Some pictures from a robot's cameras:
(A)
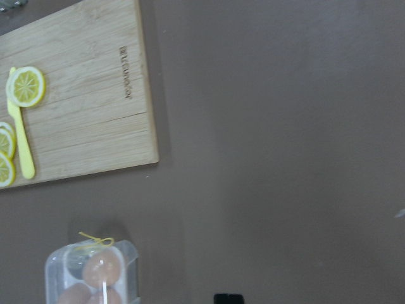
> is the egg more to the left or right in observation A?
left
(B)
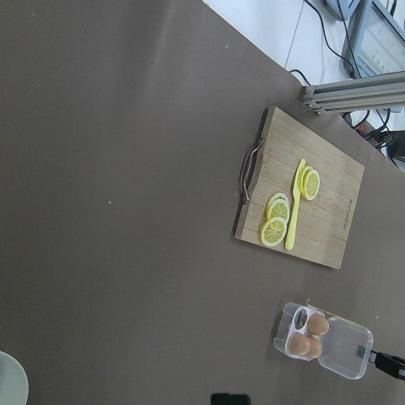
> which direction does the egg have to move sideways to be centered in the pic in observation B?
left
